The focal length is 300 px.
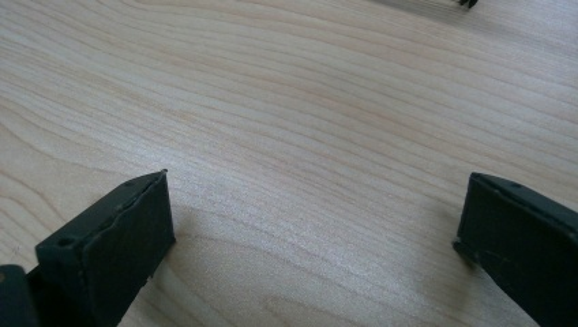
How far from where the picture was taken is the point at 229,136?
11.7 centimetres

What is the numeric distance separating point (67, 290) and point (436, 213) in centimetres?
10.4

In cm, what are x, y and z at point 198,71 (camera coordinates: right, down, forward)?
(-4.0, -4.1, 13.2)

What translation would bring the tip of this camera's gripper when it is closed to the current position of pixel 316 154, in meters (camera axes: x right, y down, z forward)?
(0.002, -0.010, 0.001)

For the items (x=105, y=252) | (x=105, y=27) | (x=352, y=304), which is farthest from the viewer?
(x=105, y=27)

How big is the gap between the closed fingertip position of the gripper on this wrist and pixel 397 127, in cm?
4.1

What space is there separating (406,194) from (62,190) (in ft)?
0.407

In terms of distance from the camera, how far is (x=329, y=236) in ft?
0.324

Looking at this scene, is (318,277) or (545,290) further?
(318,277)

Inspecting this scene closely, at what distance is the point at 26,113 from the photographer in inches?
4.81

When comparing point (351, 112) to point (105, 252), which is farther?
point (351, 112)

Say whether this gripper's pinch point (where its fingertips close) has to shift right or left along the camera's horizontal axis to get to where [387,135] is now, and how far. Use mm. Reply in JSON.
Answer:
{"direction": "right", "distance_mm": 30}

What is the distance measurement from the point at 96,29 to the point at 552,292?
0.195m

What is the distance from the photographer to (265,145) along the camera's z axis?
0.377ft

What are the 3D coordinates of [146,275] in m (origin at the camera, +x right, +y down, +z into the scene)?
(-0.035, 0.028, 0.073)

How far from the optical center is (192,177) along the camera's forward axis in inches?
4.27

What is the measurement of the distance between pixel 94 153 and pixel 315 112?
88 millimetres

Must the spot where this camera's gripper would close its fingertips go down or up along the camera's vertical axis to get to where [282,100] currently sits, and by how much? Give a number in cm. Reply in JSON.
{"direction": "up", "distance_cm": 3.3}

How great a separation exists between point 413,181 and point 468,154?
0.085ft

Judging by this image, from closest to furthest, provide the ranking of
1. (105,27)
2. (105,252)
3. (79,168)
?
(105,252), (79,168), (105,27)

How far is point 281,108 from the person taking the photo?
0.123m

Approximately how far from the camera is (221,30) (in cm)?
14.5

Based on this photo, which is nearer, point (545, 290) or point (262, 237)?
point (545, 290)

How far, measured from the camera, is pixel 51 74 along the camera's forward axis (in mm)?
132

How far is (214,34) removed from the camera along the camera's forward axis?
0.471ft

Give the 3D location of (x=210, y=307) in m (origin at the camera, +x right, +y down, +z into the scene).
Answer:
(-0.023, 0.044, 0.089)

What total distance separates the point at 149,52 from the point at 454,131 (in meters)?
0.139
